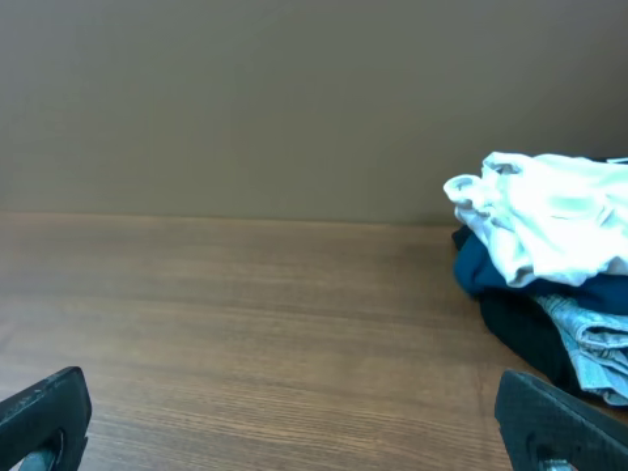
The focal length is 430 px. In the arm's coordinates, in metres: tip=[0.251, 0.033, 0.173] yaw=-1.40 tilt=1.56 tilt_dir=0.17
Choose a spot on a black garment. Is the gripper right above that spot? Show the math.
Black garment: pixel (517, 319)
Spot straight below the gripper: below the picture
Gap right in the picture ≈ 0.180 m
Gap up in the picture ≈ 0.233 m
Picture right, in the arm's axes = (cos(yaw), sin(yaw)) = (cos(-1.40), sin(-1.40)) = (0.170, -0.985)
Picture up, in the arm's axes = (-sin(yaw), cos(yaw)) = (0.985, 0.170)
Move = gap right · picture right + gap up · picture up = 0.180 · (0.170, -0.985) + 0.233 · (0.985, 0.170) = (0.260, -0.138) m
New position = tip + move = (0.251, 0.033) + (0.260, -0.138) = (0.511, -0.105) m
Length of the move = √(0.260² + (-0.138)²) = 0.294 m
Lined up (within 0.02 m)? 0.294 ≥ 0.02, so no
